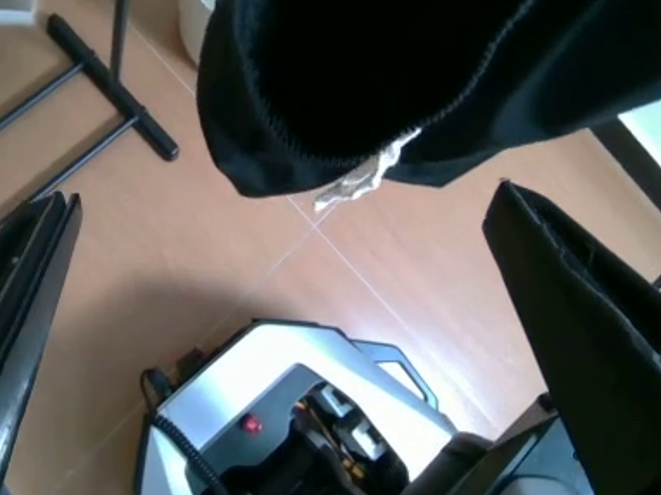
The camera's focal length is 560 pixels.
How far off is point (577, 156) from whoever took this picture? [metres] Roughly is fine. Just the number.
1.67

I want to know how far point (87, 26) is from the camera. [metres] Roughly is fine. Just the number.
1.19

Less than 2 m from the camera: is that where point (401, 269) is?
yes

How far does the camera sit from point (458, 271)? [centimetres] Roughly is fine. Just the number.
146

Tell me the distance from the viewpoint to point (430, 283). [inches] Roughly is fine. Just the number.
56

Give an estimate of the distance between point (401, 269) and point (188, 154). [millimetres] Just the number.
574

